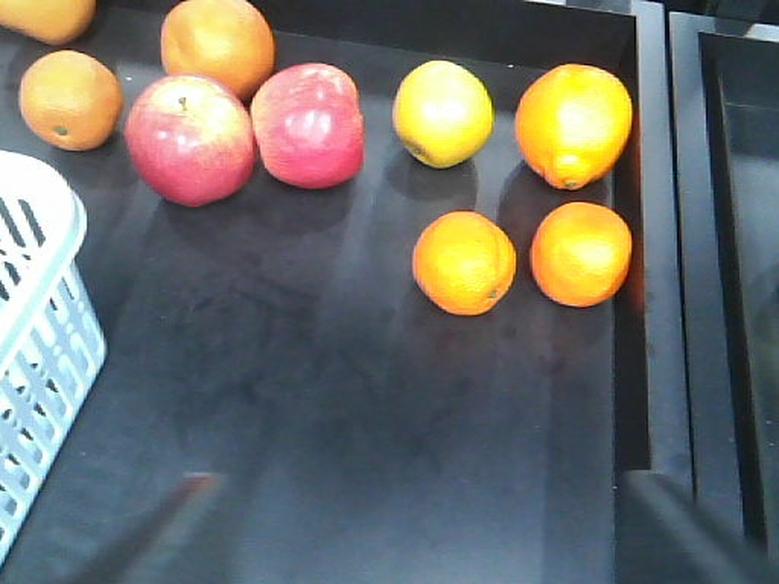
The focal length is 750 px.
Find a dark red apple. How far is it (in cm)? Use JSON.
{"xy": [306, 113], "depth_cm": 56.3}
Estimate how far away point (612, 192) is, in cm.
64.2
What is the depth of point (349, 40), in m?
0.737
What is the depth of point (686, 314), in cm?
50.9
